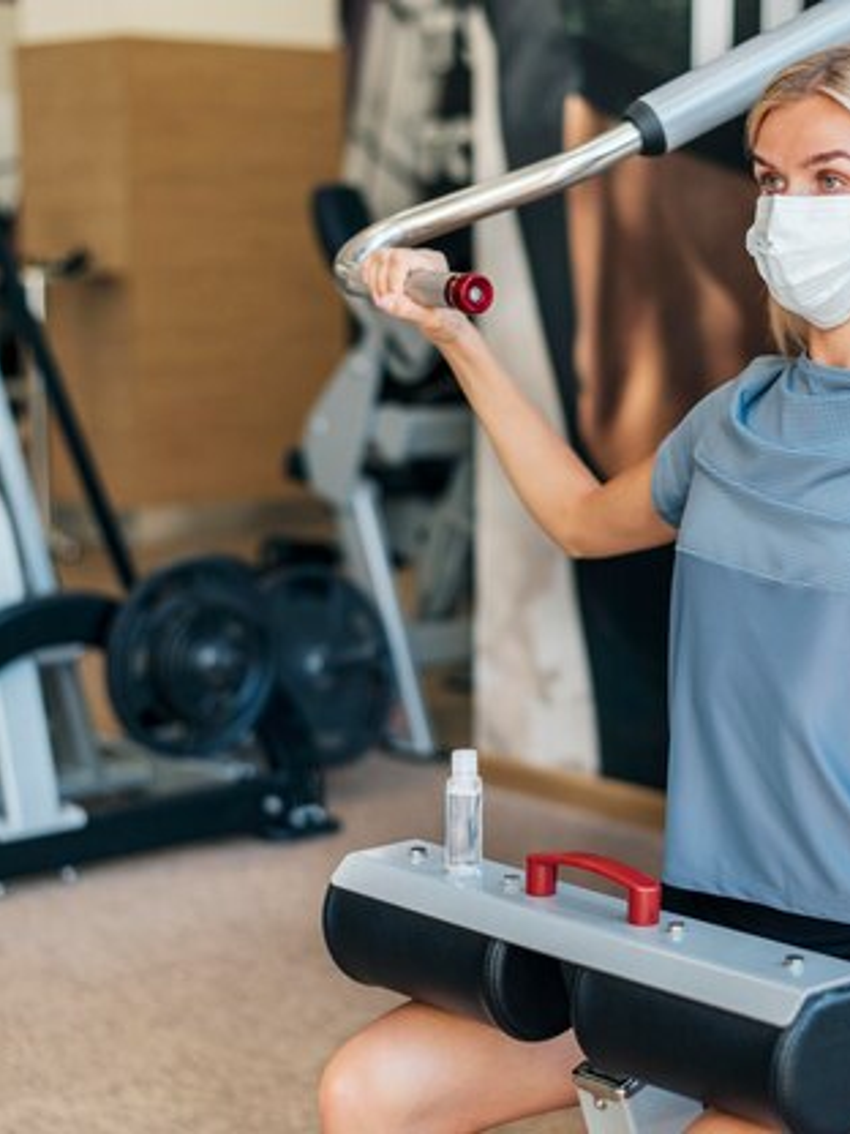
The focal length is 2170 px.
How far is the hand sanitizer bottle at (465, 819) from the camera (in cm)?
169.6
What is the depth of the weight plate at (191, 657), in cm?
363.7
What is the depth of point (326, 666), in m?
4.160
